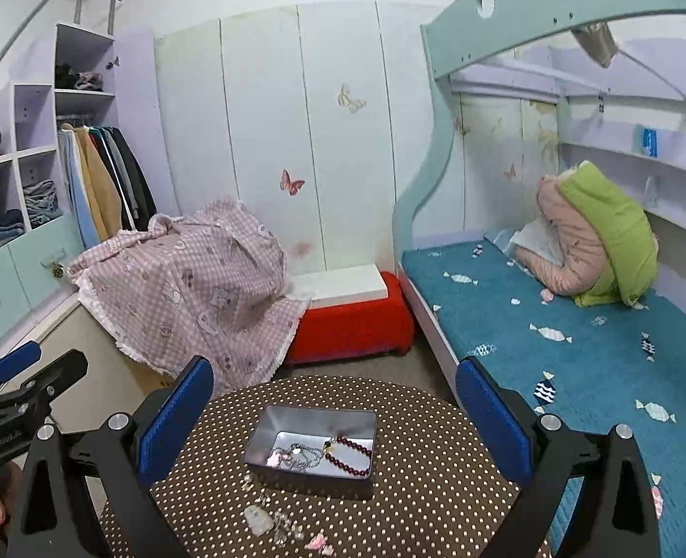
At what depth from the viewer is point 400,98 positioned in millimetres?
1285

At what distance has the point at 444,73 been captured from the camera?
3.589 feet

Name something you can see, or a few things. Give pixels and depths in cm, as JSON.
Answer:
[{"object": "tin box", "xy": [313, 417], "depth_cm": 35.3}, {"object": "polka-dot counter", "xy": [432, 518], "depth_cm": 24.8}]

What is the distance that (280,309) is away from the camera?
1342 mm

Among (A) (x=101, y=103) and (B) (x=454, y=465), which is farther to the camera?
(A) (x=101, y=103)

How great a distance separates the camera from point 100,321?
80.3cm

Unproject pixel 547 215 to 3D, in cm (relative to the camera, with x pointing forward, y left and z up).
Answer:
(111.8, -92.8, 28.2)

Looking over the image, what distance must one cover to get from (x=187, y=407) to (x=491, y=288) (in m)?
1.290

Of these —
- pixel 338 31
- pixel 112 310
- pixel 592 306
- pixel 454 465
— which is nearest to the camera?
pixel 454 465

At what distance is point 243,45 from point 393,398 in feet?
5.173

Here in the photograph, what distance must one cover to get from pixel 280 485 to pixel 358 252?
139.1 centimetres

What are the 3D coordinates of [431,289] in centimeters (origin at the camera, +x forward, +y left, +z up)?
(124.5, -37.3, -4.4)

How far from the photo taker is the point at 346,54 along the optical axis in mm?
1170

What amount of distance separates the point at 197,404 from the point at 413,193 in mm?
1531

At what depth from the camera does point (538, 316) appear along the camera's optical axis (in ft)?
3.151

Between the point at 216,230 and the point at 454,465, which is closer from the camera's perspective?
the point at 454,465

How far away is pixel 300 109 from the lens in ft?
4.200

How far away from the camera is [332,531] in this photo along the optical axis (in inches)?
9.81
